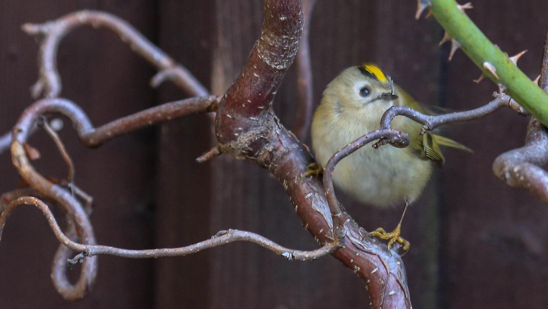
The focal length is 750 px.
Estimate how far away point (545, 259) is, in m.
0.283
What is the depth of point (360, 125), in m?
0.261
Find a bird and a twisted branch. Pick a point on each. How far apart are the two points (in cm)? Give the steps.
Bird: at (371, 164), depth ≈ 25.4 cm
Twisted branch: at (125, 34), depth ≈ 27.7 cm
Offset in the image plane ≈ 10.0 cm
Depth offset = 27.7 − 25.4 = 2.3 cm
Total distance = √(offset in the image plane² + depth offset²) = √(10.0² + 2.3²) = 10.3 cm
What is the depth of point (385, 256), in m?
0.197
